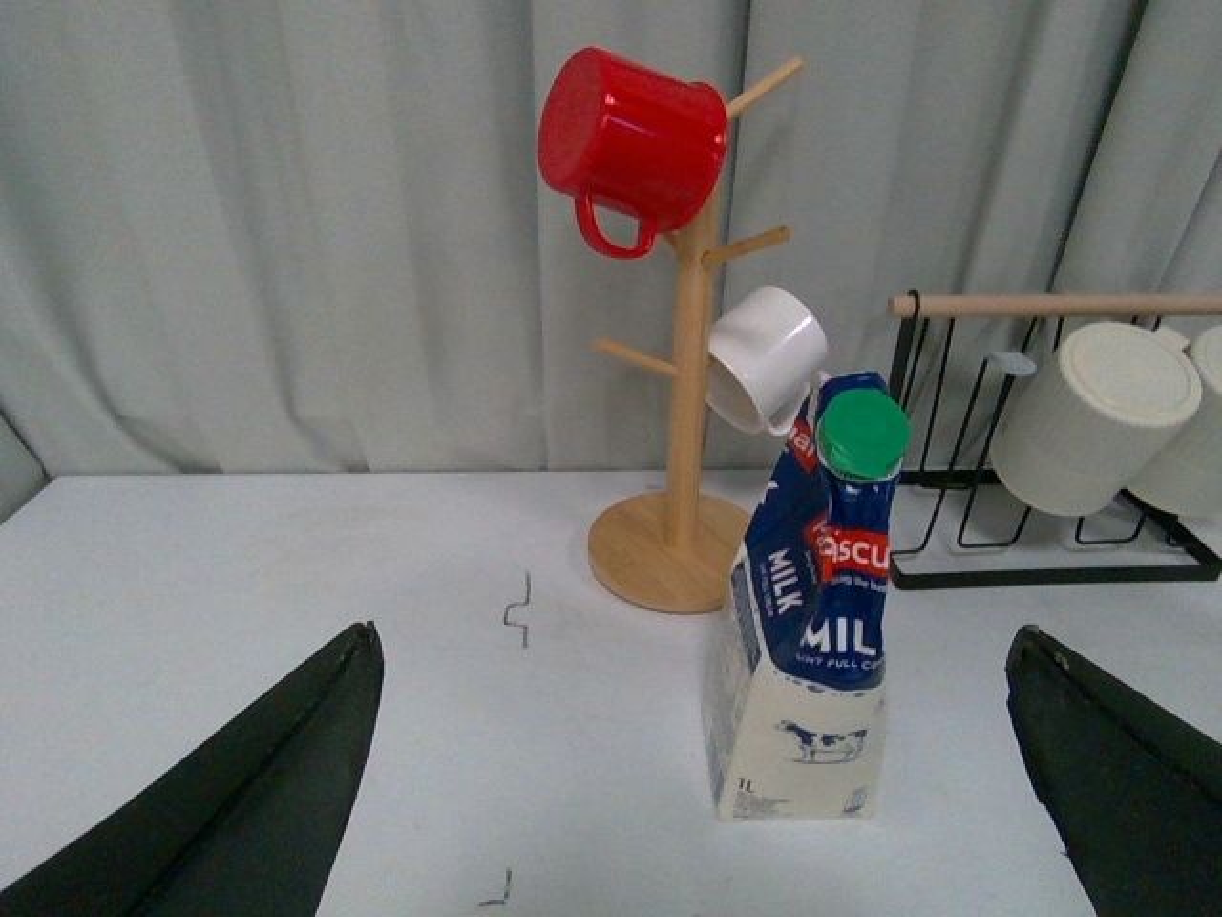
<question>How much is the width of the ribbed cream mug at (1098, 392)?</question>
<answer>That'd be about 7.6 cm.</answer>
